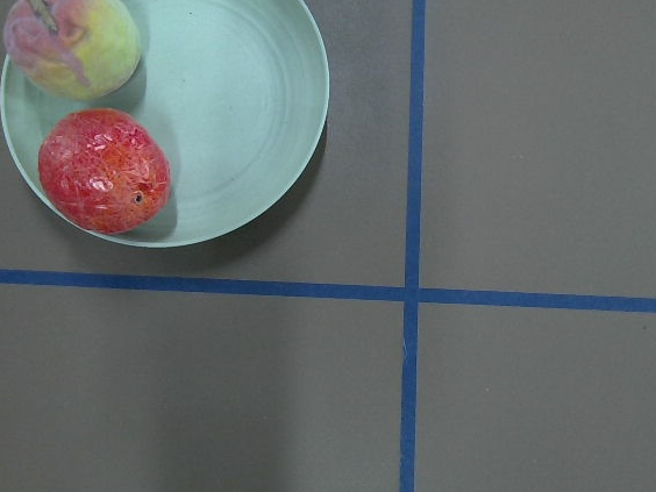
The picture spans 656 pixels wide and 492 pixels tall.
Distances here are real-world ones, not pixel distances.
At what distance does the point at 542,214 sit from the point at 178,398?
11.53 inches

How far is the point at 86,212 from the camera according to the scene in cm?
32.0

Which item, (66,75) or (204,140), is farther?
(204,140)

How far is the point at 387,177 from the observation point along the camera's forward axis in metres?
0.397

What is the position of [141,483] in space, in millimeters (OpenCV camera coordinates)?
(-128, 163, 366)

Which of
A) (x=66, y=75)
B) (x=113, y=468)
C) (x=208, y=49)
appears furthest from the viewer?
(x=208, y=49)

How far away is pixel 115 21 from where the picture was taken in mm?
343

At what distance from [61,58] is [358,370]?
283 mm

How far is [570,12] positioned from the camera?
0.417m

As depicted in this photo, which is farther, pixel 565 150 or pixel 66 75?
pixel 565 150

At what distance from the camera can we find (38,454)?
0.366m

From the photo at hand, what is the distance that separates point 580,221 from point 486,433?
167 mm

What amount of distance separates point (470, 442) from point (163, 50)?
361 millimetres

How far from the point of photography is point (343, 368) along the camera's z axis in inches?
14.94

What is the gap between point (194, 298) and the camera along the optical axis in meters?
0.382

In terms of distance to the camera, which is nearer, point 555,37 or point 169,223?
point 169,223

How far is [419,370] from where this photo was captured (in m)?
0.381

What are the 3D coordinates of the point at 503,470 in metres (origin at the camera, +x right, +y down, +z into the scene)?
(0.121, 0.155, 0.374)

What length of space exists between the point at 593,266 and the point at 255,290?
245mm

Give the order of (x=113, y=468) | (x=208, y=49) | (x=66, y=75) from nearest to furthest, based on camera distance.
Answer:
(x=66, y=75)
(x=113, y=468)
(x=208, y=49)

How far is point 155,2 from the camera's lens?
402 millimetres

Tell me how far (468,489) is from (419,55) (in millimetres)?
316

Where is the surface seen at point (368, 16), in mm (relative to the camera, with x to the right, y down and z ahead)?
(31, -176, 411)
